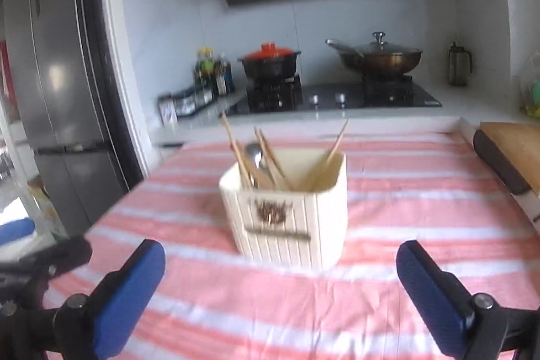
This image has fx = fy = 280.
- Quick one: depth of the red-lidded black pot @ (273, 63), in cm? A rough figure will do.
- 99 cm.
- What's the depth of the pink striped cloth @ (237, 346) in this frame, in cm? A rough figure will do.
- 27 cm.
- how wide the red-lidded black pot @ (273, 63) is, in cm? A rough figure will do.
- 20 cm.
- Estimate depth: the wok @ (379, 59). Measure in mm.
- 835 mm.
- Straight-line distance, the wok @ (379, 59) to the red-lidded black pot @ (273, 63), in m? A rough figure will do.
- 0.38 m.
